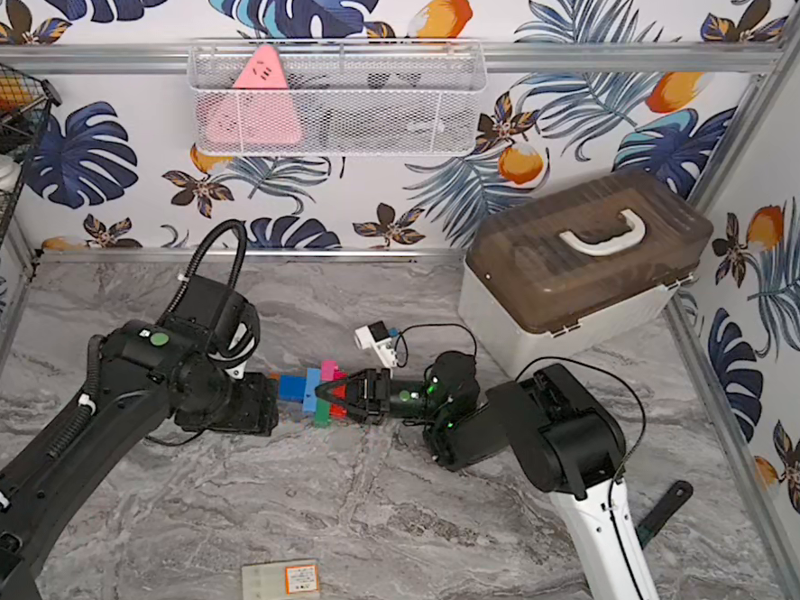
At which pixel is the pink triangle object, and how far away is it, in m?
(259, 109), 0.919 m
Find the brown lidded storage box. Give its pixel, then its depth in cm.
(623, 238), 96.7 cm
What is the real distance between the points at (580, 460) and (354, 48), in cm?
63.3
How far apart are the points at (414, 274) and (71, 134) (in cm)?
62.4
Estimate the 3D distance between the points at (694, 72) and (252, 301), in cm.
76.9
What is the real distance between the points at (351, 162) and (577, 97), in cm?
36.1
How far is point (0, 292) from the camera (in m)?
1.192
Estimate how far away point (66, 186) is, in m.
1.170
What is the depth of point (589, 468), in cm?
68.1
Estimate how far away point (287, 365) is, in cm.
110.0
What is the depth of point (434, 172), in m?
1.141
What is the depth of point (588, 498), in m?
0.672
